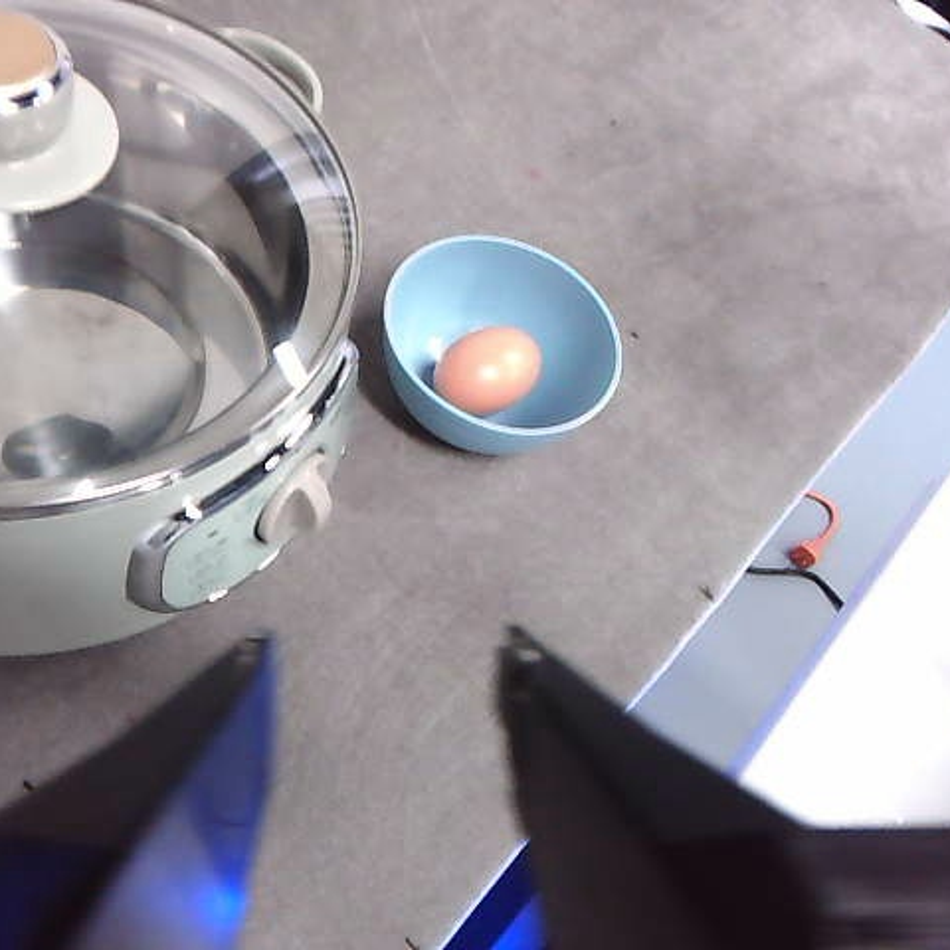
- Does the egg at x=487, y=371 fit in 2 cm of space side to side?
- No
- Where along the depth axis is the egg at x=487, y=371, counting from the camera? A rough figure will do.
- 42 cm
